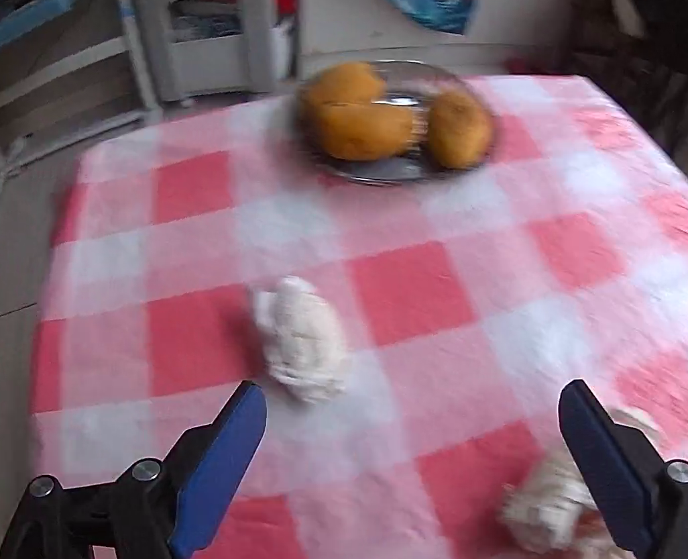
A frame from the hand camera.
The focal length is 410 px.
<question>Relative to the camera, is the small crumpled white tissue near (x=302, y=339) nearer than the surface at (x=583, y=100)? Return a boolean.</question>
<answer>true</answer>
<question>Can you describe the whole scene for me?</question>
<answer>A table with a red, pink and white checked cloth holds a clear dish of yellow-orange fruit at its far side. Crumpled whitish wads lie on the cloth nearer the camera, one of them by the right gripper finger. The gripper's two dark fingers with blue inner faces reach in from the bottom of the view.</answer>
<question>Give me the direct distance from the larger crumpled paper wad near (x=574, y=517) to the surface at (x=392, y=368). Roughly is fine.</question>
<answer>108 mm</answer>
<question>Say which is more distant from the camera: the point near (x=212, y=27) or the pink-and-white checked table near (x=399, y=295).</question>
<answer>the point near (x=212, y=27)</answer>
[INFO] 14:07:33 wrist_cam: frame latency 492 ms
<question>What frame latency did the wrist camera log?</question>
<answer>The wrist camera logged a frame latency of 492 ms.</answer>
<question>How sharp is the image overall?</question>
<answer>Soft and somewhat blurry</answer>
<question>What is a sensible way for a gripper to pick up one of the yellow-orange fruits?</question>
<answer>Close slowly around its middle with light pressure so the skin isn't bruised, then lift it straight up clear of the dish.</answer>
